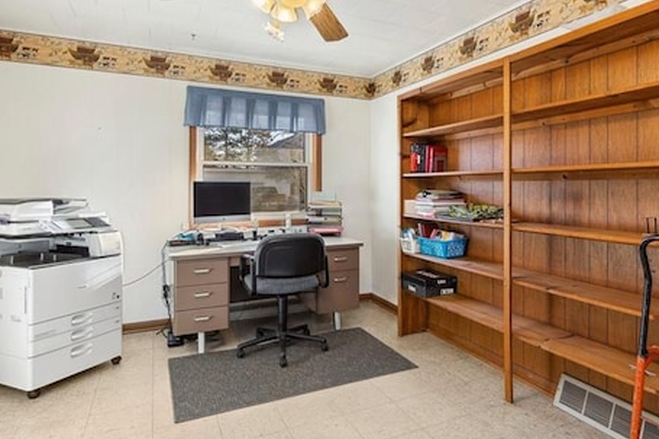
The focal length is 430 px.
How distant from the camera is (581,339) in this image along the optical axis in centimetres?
238

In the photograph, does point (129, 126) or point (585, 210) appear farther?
point (129, 126)

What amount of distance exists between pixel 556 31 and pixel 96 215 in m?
3.37

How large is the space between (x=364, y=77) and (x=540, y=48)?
274 centimetres

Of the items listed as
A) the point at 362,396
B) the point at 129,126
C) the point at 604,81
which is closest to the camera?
the point at 604,81

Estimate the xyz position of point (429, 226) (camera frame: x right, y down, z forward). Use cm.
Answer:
(88, 6, 366)

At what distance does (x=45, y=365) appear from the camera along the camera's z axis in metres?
2.86

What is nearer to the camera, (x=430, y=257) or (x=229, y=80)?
(x=430, y=257)

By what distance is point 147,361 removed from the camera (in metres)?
3.40

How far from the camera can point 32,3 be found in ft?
10.1

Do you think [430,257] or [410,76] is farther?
[410,76]

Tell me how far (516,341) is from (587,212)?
1.02m

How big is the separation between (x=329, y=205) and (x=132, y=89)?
207 centimetres

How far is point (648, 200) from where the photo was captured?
6.76 ft

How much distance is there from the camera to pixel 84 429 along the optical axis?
2505mm

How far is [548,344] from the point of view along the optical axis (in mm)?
2346

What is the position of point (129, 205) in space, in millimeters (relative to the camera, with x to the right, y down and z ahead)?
(-1748, -141, 3983)

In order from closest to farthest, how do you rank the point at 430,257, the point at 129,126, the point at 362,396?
the point at 362,396
the point at 430,257
the point at 129,126

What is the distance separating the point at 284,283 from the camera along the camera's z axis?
327cm

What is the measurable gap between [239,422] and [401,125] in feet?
8.17

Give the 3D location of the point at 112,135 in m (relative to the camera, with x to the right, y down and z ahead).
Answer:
(-1.89, -0.75, 3.92)

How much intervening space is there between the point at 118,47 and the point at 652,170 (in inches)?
164

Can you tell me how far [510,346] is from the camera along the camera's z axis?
2529 millimetres
